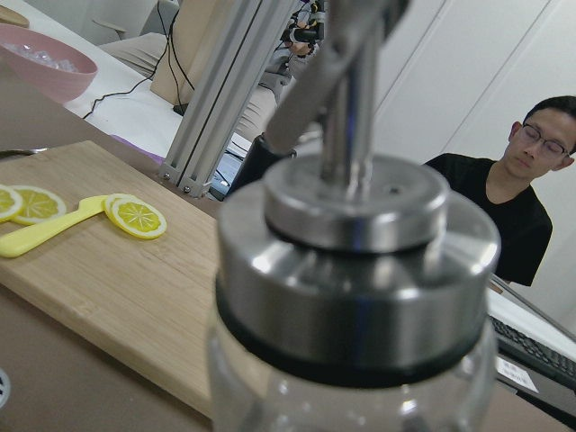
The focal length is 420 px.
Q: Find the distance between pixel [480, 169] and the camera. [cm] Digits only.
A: 134.5
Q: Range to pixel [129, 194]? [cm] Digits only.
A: 47.4
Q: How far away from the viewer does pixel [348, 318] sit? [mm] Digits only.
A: 186
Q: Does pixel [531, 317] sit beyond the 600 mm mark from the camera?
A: Yes
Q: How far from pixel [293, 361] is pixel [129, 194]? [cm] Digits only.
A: 34.5
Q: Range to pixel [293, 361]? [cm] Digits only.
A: 19.8
